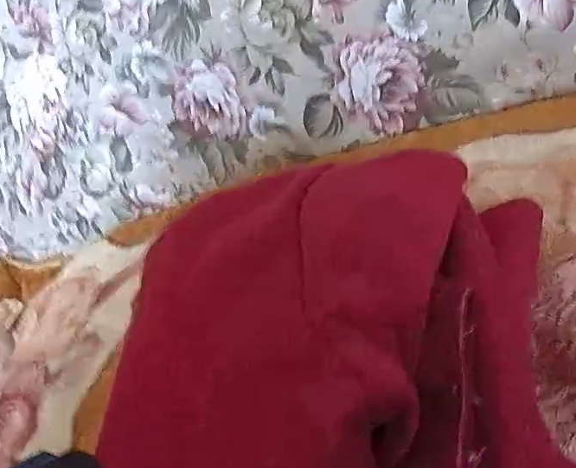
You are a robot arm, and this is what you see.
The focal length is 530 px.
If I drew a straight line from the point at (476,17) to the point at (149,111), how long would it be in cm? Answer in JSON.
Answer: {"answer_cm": 31.2}
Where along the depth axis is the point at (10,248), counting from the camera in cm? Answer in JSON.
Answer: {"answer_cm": 70.3}
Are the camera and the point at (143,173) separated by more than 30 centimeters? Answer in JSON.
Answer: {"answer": true}
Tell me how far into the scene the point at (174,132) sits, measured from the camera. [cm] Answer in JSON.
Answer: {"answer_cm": 50.9}
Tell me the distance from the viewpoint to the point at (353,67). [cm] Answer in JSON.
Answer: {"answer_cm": 41.3}
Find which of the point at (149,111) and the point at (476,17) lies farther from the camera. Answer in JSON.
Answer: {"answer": "point at (149,111)"}
